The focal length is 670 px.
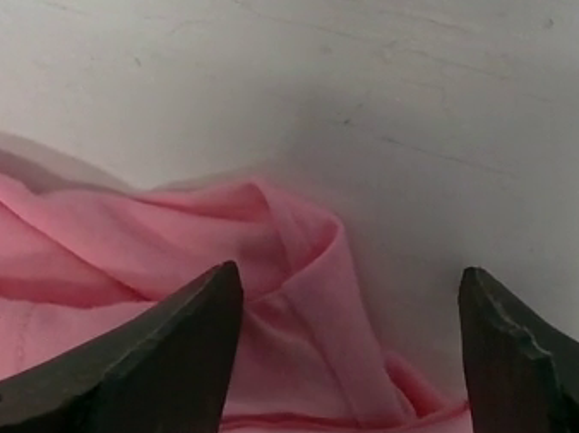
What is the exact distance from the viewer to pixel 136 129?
162 millimetres

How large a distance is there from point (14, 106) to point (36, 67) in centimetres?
1.3

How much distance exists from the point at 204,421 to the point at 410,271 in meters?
0.055

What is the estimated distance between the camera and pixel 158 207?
162 millimetres

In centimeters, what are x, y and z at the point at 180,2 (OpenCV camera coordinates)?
(-2.3, -4.6, 14.7)

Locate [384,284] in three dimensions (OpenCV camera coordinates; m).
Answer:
(0.022, 0.016, 0.153)

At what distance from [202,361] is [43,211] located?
61 millimetres

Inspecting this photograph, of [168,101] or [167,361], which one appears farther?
[168,101]

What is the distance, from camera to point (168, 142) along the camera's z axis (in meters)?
0.160

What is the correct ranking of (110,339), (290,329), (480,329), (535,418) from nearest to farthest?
1. (535,418)
2. (110,339)
3. (480,329)
4. (290,329)

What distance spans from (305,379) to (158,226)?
49 millimetres

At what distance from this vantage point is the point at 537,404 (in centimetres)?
8.4

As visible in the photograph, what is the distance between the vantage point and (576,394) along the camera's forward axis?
3.07 inches

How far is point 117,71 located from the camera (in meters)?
0.158

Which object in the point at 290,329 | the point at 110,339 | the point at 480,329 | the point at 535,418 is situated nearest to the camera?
the point at 535,418

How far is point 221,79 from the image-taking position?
0.150 metres

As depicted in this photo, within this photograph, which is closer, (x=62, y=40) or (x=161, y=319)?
(x=161, y=319)

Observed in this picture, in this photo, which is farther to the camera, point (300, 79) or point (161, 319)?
point (300, 79)

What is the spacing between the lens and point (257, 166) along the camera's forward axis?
15.4 centimetres

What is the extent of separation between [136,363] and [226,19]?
8.0 centimetres

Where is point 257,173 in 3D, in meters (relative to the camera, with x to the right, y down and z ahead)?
(-0.007, -0.010, 0.155)

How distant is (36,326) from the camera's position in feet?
0.500

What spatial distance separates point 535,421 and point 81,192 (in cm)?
11.9
